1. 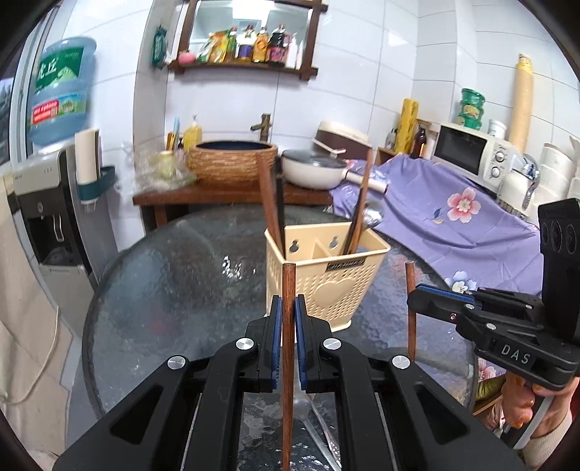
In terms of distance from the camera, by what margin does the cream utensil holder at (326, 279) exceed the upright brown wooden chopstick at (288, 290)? 124 millimetres
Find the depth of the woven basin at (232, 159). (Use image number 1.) 731 millimetres
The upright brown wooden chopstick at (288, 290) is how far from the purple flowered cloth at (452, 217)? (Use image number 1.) 921 millimetres
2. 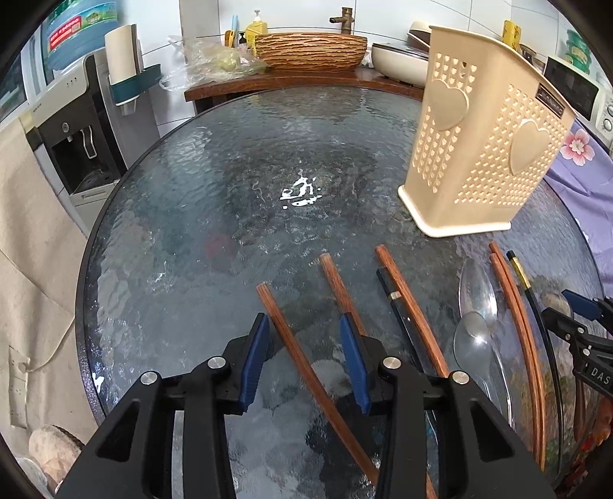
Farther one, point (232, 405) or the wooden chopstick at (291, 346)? the wooden chopstick at (291, 346)
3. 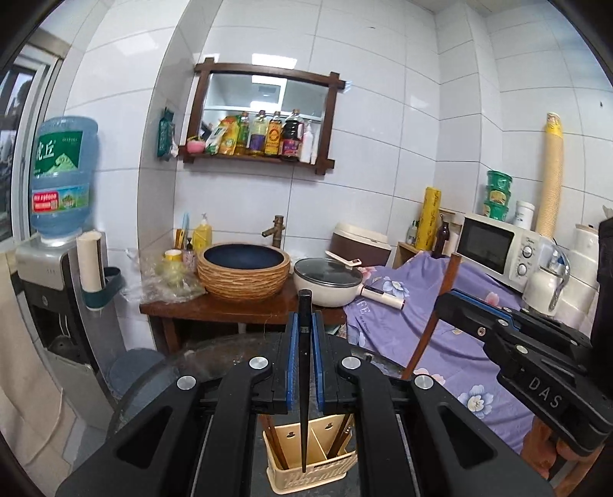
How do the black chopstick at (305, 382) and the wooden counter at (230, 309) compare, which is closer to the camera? the black chopstick
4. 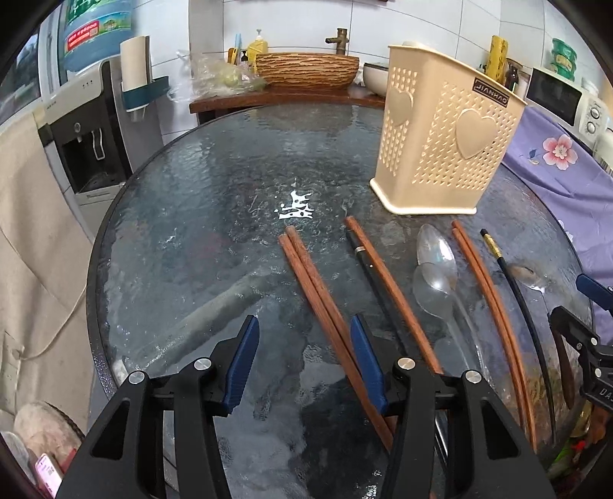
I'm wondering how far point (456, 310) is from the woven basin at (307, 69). 759 millimetres
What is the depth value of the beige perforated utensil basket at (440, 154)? 164 millimetres
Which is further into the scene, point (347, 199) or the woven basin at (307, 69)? the woven basin at (307, 69)
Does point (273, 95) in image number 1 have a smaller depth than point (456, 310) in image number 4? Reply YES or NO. NO
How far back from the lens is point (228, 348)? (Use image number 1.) 75 millimetres
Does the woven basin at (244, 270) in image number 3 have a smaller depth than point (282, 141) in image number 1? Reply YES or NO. YES
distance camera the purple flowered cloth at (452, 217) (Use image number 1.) 730 millimetres
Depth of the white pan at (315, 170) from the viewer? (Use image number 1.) 805 millimetres
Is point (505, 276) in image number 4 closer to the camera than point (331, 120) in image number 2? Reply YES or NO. YES
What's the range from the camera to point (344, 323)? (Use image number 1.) 329 millimetres
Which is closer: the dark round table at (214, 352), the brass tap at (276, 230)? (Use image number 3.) the dark round table
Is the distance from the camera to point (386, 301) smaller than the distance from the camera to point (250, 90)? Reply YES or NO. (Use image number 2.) YES
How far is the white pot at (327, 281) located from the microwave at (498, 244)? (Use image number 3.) 766 millimetres
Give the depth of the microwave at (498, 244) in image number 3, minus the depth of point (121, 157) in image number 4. 267 millimetres
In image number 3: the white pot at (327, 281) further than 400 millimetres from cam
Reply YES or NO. YES
